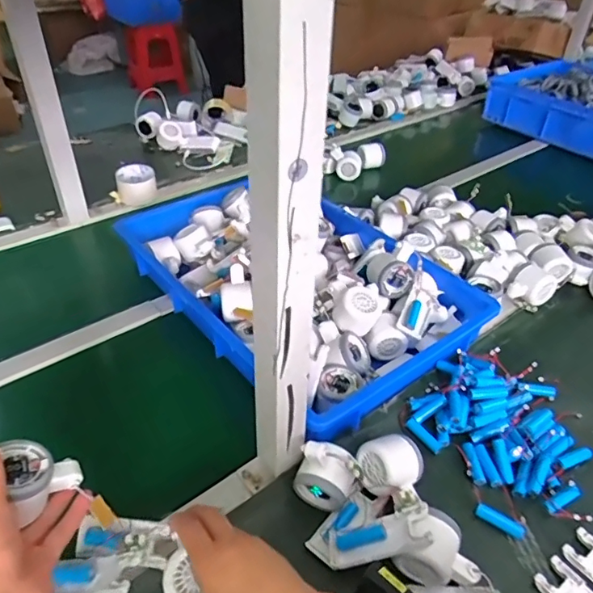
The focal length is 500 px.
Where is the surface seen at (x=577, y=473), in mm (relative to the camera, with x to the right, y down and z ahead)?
(337, 213, 597)

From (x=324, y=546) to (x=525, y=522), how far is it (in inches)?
8.97

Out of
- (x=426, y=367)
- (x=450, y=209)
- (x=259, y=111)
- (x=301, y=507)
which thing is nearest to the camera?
(x=259, y=111)

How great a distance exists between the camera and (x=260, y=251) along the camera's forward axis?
0.40m

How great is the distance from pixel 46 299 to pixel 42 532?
68.8cm

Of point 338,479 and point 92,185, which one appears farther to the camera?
point 92,185

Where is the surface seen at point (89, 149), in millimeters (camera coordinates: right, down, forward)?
(-558, -397, 1341)

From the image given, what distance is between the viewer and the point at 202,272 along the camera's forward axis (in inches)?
31.93

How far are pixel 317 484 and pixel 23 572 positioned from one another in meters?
0.28

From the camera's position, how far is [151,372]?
126.4cm

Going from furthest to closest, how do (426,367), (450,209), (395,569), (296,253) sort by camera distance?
(450,209) → (426,367) → (395,569) → (296,253)

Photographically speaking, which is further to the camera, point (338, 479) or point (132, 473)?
point (132, 473)

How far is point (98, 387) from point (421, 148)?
1.31m

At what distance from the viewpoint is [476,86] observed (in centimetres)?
184.6

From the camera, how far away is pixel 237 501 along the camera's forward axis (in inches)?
21.89

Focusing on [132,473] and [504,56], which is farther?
[504,56]

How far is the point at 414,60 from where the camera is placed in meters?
2.00

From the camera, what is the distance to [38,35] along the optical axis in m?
0.82

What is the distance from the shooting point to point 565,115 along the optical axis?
1.39 m

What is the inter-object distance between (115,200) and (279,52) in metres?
0.91

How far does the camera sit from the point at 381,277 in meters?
0.76

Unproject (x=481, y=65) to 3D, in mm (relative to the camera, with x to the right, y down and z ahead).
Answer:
(750, -936, 2014)

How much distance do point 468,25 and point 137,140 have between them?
1.77 m
